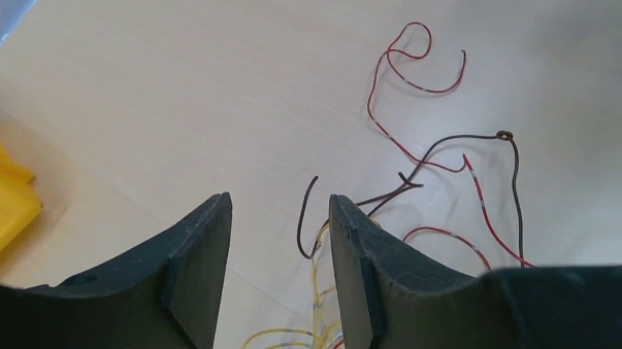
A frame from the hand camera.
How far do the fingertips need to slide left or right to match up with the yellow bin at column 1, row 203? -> 21cm to the left
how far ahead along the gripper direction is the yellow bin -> 8cm
